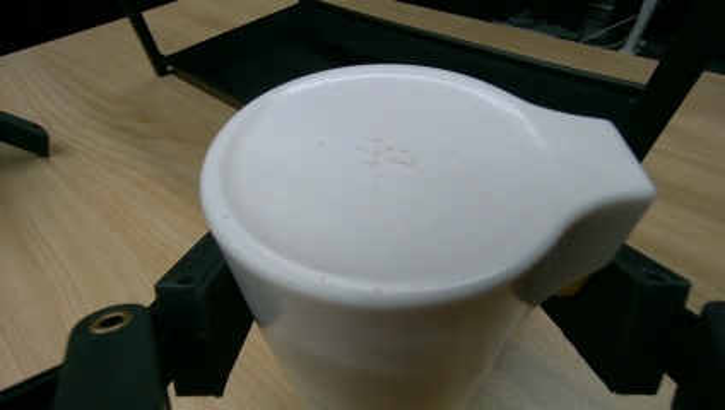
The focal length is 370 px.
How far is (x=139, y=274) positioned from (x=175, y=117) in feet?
0.47

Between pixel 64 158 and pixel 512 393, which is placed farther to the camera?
pixel 64 158

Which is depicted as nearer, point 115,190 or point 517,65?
point 115,190

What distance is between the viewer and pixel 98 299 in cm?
17.5

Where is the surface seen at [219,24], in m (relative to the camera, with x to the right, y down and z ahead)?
(-0.157, -0.199, 0.408)

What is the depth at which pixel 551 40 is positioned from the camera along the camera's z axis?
14.00 inches

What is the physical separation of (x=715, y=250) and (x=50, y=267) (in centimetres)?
33.7

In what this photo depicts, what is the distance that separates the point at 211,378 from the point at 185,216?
16.1cm

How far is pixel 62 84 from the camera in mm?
324

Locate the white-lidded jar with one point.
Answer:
(411, 197)

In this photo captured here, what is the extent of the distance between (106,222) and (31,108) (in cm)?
17.5

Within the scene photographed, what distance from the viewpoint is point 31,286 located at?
0.18 metres

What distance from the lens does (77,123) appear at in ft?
0.92

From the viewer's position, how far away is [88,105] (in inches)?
11.73

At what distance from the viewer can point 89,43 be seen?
0.38 metres

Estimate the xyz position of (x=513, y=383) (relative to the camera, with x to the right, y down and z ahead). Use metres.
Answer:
(0.060, 0.070, 0.145)

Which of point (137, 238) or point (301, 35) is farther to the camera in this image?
point (301, 35)

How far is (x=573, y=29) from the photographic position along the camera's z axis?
5.741 feet
